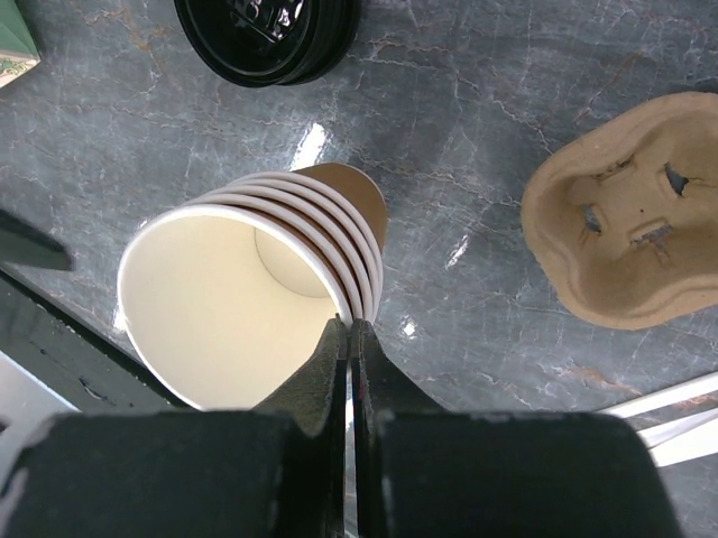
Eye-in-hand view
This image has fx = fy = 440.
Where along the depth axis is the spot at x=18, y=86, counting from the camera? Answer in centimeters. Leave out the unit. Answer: 36.8
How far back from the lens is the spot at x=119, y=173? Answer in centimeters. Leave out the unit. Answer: 36.7
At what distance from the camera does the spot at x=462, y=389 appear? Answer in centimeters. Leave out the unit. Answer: 33.4
